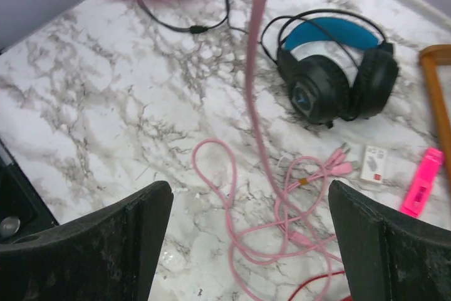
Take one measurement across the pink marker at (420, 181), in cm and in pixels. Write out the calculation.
Physical size ≈ 2.7 cm
Opposite edges: (414, 178), (432, 186)
Apparent size = √((432 - 414)² + (186 - 178)²) = 20 px
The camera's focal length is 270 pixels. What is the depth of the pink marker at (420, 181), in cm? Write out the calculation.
Distance from the camera = focal length × physical size / apparent size = 270 × 2.7 / 20 = 36.5 cm
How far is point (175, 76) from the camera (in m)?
0.486
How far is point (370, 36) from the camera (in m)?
0.451
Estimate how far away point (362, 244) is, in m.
0.102
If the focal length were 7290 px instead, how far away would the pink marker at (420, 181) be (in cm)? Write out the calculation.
Distance from the camera = focal length × physical size / apparent size = 7290 × 2.7 / 20 = 984.1 cm
